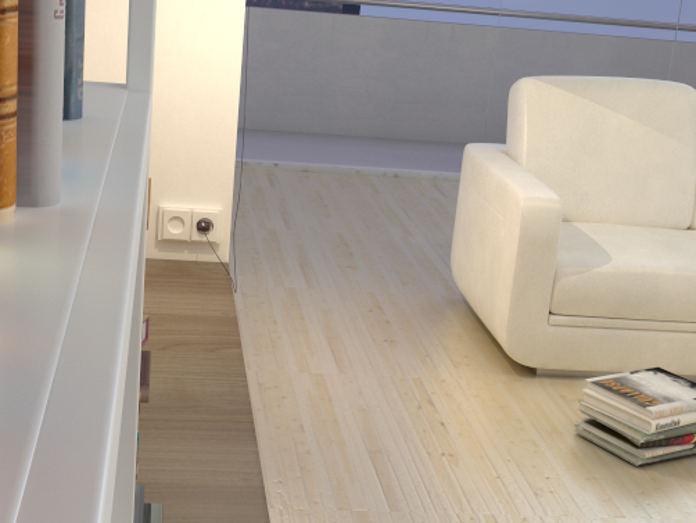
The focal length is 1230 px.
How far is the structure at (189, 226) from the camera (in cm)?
407.3
